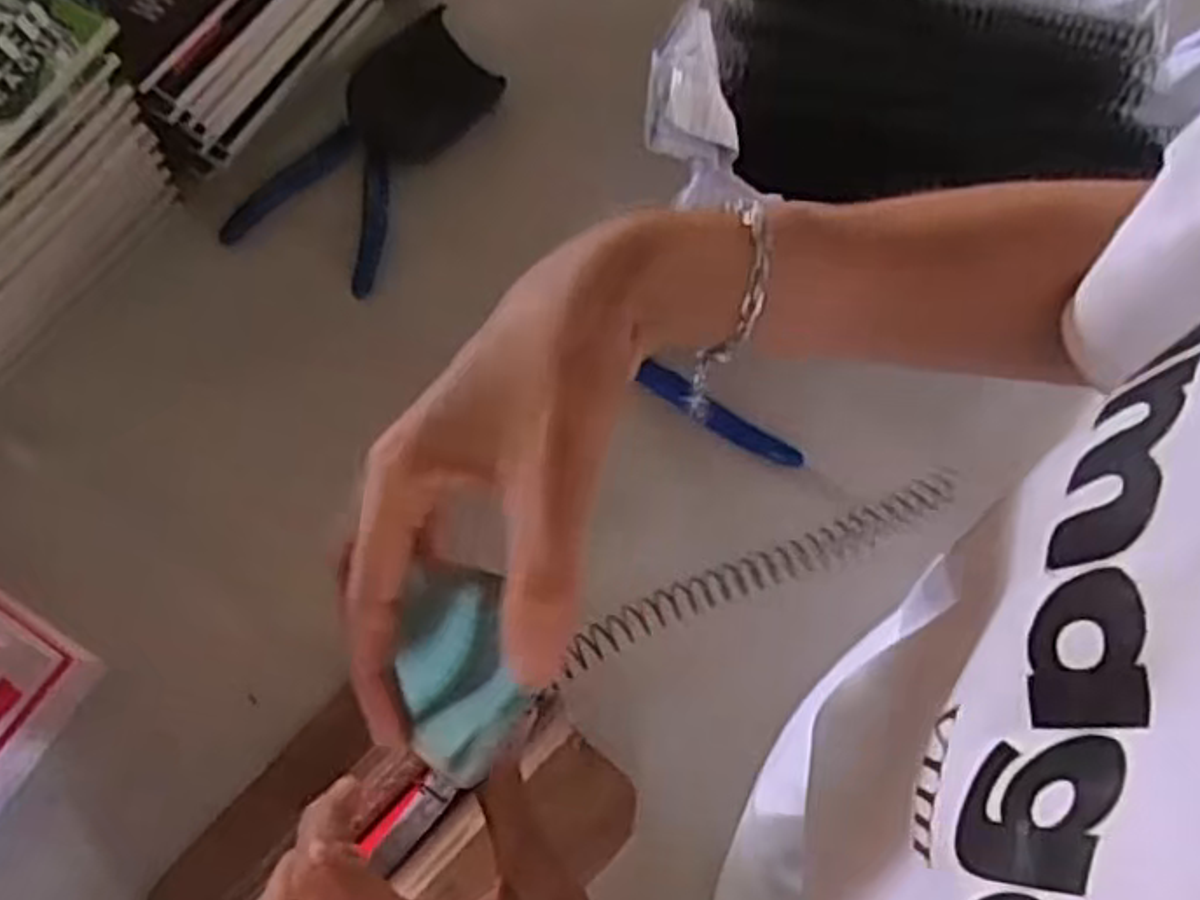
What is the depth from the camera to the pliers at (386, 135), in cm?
57.4
